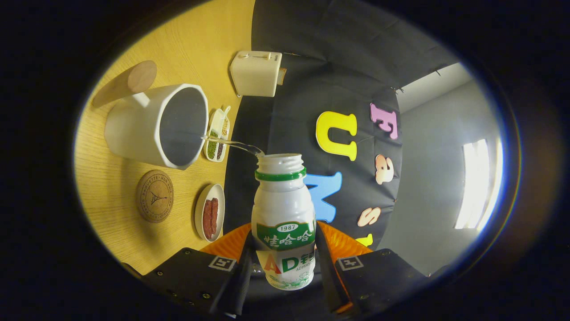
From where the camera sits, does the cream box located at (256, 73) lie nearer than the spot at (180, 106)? no
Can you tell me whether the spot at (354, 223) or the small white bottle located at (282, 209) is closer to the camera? the small white bottle located at (282, 209)
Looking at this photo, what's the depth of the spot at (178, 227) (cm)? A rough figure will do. 21 cm
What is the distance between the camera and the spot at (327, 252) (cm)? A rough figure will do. 8 cm
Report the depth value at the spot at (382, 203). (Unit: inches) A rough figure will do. 38 in
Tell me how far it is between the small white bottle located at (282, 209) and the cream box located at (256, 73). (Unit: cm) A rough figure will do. 57 cm
